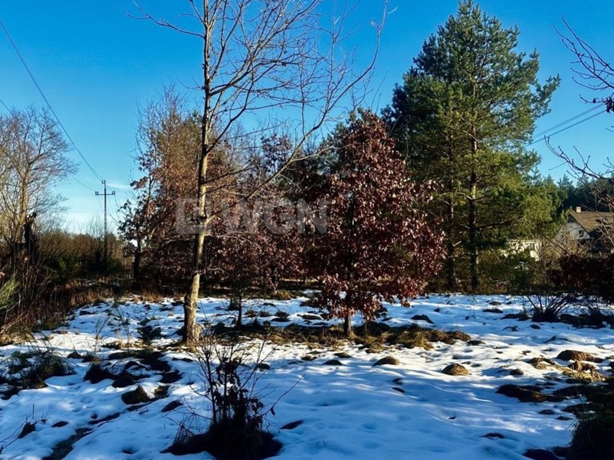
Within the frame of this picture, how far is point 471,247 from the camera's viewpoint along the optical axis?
1732 centimetres

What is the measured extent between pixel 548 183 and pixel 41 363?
18.4m

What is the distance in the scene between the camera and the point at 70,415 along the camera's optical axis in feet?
14.0

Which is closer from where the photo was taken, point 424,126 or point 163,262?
point 163,262

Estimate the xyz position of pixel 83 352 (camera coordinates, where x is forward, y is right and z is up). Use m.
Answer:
(6.58, -3.15, -1.73)

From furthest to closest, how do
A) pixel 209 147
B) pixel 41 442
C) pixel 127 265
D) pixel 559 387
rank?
pixel 127 265 > pixel 209 147 > pixel 559 387 > pixel 41 442

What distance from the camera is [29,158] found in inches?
941

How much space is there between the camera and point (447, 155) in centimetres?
1809

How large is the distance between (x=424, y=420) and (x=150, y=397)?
101 inches

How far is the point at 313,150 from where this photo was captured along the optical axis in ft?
26.3

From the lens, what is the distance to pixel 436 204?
59.6 feet

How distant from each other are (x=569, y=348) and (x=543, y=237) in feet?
32.6

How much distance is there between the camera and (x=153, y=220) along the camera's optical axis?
14889 mm

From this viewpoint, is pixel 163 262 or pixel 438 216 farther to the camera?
pixel 438 216

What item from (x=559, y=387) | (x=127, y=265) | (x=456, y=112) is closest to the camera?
(x=559, y=387)

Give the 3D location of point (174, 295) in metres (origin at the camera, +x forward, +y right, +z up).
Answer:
(13.76, -3.86, -1.90)

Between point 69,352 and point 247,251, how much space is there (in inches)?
138

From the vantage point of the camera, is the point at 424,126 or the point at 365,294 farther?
the point at 424,126

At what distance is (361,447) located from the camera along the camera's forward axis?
3371mm

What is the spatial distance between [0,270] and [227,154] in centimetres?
708

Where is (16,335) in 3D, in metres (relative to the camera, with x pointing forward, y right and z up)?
(7.32, -4.62, -1.70)

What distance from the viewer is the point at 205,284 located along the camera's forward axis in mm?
14655

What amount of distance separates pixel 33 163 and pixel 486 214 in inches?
856
